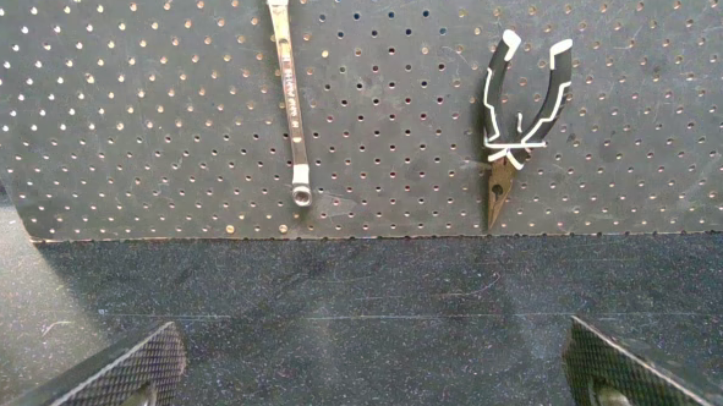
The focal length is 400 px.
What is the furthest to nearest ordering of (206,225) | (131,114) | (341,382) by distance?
(206,225) > (131,114) > (341,382)

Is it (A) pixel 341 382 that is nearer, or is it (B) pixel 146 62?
(A) pixel 341 382

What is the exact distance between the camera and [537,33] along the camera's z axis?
29.3cm

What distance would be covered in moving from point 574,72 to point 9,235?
562mm

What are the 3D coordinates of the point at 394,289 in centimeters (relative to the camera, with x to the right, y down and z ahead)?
(2.7, 7.0, 32.2)

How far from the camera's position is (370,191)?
35.8cm

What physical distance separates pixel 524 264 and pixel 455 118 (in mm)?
139

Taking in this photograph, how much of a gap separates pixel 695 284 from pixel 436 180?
21.9cm

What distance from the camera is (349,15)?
0.292 metres

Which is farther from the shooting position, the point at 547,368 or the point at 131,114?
the point at 131,114

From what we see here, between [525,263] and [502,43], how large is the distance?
0.183m

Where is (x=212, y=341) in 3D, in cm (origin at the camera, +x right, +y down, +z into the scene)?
(-10.7, 10.0, 28.4)

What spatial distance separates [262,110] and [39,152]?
0.689 feet

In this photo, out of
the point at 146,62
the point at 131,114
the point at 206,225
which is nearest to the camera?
the point at 146,62

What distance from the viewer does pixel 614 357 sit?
0.246ft

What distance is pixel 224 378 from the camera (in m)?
0.258

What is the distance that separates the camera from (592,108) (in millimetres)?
318

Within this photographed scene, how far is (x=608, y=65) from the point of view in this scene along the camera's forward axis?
0.992ft

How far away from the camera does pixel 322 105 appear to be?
0.324m

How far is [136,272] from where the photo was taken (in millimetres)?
354

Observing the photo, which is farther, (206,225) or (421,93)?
(206,225)

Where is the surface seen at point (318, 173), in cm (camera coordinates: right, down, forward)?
(-3.8, -2.7, 35.1)

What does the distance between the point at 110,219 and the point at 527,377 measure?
1.262 ft
